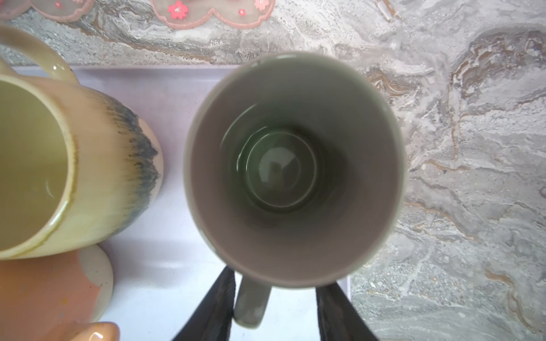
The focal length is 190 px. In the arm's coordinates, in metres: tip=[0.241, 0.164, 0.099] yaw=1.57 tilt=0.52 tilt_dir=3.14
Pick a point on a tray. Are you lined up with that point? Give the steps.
Tray: at (167, 268)
Going straight down, the gripper lands at: (272, 275)
Error right in the image: about -0.097 m
Error up in the image: about -0.034 m (measured in the arm's xy plane; from this camera angle, the point appears above the landing spot)
Image right, in the arm's axes = (cos(yaw), sin(yaw)) = (cos(1.57), sin(1.57)) = (0.001, 1.000)
Image up, in the arm's axes = (-sin(yaw), cos(yaw)) = (-1.000, 0.001)
Move = error right * image right + error up * image up = -0.097 * (0.001, 1.000) + (-0.034) * (-1.000, 0.001) = (0.034, -0.097) m
New position = tip + move = (0.241, 0.164) + (0.034, -0.097) = (0.275, 0.067) m
Distance to move = sqrt(0.034^2 + (-0.097)^2) = 0.103 m
Lined up (within 0.02 m)? 0.103 >= 0.02, so no
